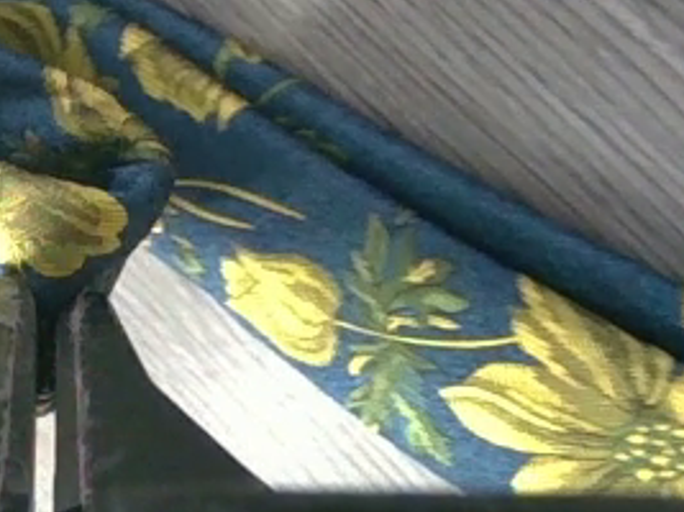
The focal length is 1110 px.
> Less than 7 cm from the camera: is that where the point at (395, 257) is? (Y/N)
N.
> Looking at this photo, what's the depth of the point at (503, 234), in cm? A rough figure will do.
14 cm.
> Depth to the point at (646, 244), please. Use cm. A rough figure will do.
14 cm.
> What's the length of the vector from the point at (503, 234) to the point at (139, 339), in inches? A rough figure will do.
3 in.
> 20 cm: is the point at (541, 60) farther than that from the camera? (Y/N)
N.
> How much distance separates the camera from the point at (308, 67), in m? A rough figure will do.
0.15 m.
